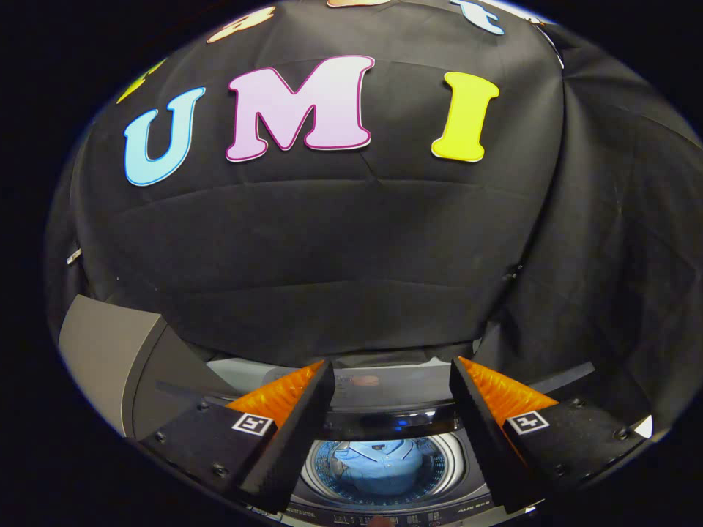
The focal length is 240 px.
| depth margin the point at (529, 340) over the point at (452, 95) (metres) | 0.275 |
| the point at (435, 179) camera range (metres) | 0.531 |
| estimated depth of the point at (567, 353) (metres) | 0.462 |
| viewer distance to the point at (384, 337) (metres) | 0.906 |
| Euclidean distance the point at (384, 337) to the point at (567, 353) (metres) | 0.715 |
